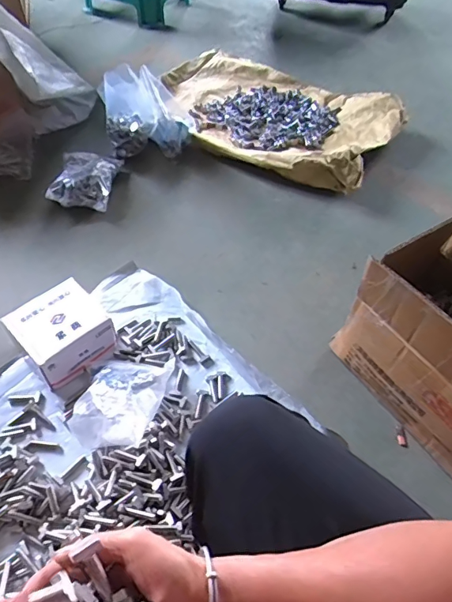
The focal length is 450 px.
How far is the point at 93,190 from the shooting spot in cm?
108.8

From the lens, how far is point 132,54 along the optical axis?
5.622ft

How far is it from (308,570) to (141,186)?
1.018 meters

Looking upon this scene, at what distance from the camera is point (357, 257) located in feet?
3.290

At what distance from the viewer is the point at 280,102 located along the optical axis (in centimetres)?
142.5

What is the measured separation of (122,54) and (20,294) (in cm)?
120.4

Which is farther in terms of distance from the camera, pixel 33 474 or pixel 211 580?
pixel 33 474

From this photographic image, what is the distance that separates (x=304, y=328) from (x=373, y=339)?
0.574 feet

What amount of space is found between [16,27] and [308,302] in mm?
973

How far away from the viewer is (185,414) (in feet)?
2.531

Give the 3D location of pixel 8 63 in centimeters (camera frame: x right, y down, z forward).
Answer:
(-50.1, -54.7, 103.7)

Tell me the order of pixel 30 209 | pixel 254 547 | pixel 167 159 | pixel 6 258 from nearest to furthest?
pixel 254 547 → pixel 6 258 → pixel 30 209 → pixel 167 159

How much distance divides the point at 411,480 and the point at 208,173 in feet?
2.985

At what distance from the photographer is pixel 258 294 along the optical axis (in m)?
0.962

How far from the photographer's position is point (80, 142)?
54.40 inches

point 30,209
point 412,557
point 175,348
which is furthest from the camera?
point 30,209

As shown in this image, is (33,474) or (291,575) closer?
(291,575)

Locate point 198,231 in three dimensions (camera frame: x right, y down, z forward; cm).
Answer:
(-6.5, -16.7, 107.5)

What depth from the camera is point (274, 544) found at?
381 mm

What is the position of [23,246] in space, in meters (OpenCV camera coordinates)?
(-0.465, -0.124, 1.034)

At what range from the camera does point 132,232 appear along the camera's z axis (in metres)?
1.079

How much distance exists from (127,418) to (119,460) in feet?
0.365

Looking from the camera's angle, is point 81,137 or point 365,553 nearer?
point 365,553
